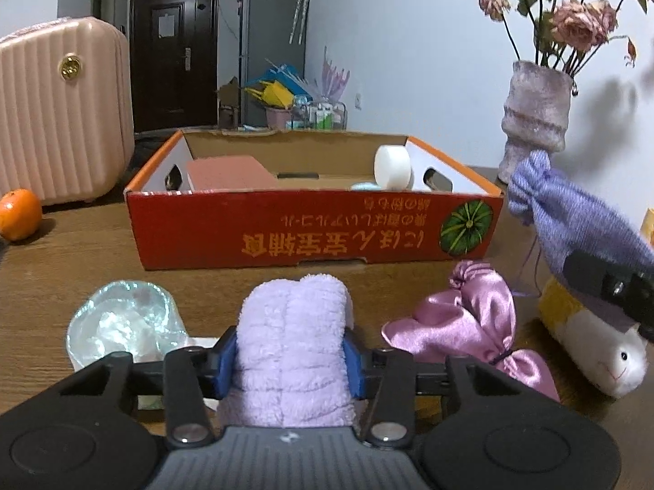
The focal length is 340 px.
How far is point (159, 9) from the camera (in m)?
3.393
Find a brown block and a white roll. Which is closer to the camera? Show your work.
Brown block: pixel (229, 172), depth: about 30.7 cm
White roll: pixel (392, 167), depth: about 41.4 cm
Comparison: 30.7 < 41.4
Closer to the camera: brown block
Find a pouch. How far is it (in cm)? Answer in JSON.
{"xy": [565, 220], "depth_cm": 13.5}
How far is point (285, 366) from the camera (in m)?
0.115
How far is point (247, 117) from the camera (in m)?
2.810
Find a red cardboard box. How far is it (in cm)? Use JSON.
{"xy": [315, 229], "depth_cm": 26.4}
